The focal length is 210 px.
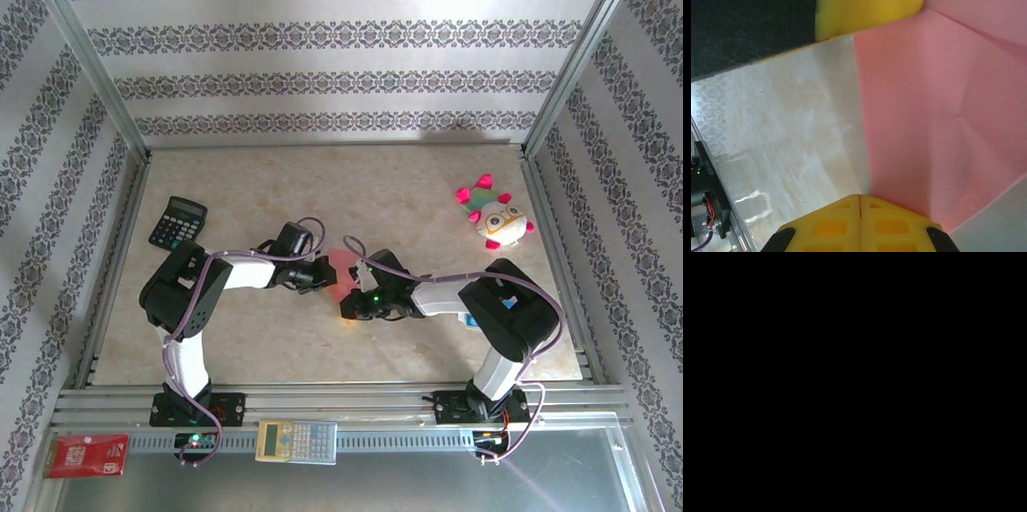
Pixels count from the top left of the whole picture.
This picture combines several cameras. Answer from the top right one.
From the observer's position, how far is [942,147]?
0.068 metres

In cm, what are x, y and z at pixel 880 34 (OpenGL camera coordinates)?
(0.8, 3.6, -8.0)

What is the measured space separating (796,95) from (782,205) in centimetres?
8.9

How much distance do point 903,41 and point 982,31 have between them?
2.5 centimetres

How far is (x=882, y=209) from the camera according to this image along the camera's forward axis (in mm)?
76

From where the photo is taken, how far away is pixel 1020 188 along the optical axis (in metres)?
0.054

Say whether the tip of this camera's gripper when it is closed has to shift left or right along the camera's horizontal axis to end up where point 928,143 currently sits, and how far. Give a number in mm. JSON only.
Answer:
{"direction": "right", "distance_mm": 23}

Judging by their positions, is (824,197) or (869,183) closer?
(869,183)

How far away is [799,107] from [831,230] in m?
0.079

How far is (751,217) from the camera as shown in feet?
0.728

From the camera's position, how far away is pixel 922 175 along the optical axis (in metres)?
0.074

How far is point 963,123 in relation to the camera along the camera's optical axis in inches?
2.46

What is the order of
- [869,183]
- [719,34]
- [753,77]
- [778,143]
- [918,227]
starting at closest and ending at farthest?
1. [719,34]
2. [918,227]
3. [869,183]
4. [778,143]
5. [753,77]

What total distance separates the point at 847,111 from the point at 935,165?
0.047 m

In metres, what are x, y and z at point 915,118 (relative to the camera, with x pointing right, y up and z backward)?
(0.020, 0.003, -0.074)

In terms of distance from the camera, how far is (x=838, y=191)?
10.9 centimetres

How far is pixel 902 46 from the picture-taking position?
7.4cm

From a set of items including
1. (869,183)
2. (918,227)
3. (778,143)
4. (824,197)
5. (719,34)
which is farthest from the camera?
(778,143)

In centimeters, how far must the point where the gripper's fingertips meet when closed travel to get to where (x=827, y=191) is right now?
3.0

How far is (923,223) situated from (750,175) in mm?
197

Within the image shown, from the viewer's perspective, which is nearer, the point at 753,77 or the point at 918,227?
the point at 918,227

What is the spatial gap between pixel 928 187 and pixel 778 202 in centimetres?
13.5

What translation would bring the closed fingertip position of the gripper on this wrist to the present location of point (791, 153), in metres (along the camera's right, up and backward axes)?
(-0.047, 0.018, -0.048)

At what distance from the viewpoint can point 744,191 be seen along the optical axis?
0.755 ft

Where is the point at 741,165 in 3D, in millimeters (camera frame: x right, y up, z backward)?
(-130, -41, -227)

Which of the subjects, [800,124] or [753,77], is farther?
[753,77]

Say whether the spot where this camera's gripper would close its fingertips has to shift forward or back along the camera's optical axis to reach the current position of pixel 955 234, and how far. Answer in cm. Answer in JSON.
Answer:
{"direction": "back", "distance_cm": 2.5}
